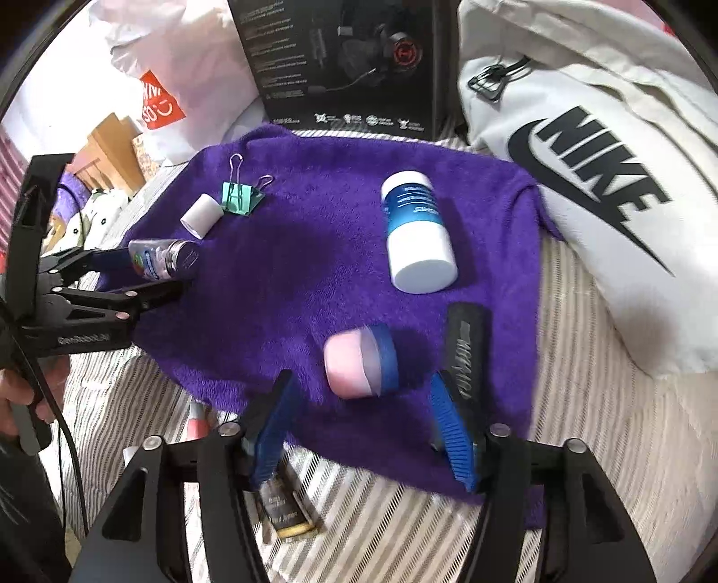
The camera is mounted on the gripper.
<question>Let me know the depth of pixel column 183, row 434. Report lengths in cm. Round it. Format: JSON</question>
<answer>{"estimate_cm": 14}</answer>
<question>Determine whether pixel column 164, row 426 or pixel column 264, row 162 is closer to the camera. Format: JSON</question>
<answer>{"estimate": "pixel column 164, row 426"}</answer>
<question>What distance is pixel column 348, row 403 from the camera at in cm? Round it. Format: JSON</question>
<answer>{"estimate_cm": 14}</answer>
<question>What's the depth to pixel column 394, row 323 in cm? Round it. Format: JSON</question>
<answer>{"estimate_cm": 16}</answer>
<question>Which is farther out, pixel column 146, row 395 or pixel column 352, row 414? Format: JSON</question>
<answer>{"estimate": "pixel column 146, row 395"}</answer>
